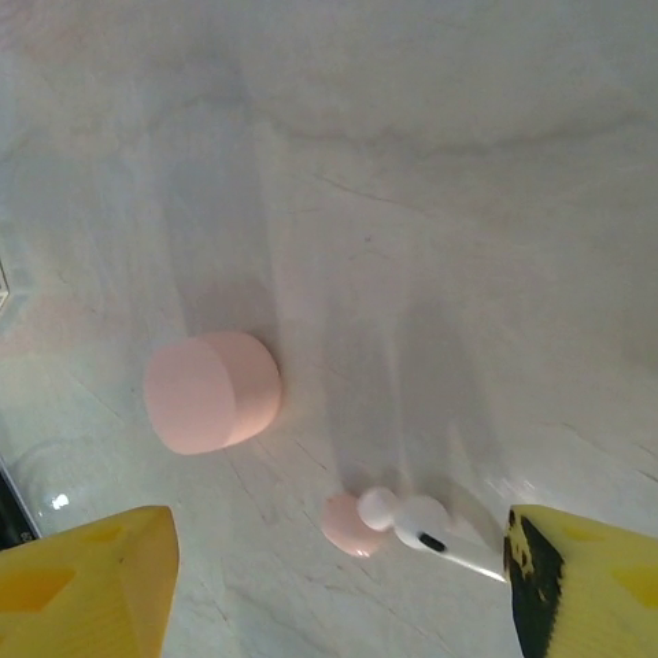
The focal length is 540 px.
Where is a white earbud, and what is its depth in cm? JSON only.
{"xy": [427, 528], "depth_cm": 14.5}
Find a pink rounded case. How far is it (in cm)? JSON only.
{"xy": [214, 391], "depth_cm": 17.7}
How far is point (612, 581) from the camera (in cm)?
6.4
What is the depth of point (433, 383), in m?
0.149
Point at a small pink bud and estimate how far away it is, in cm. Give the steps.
Position in the image: (348, 525)
Edges: (327, 498), (371, 554)
Size in pixels = √((371 - 327)² + (554 - 498)²) = 71 px
Physical size ≈ 2.1 cm
Distance = focal length · physical size / size in pixels = 540 · 2.1 / 71 = 16.0 cm
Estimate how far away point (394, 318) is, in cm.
15.4
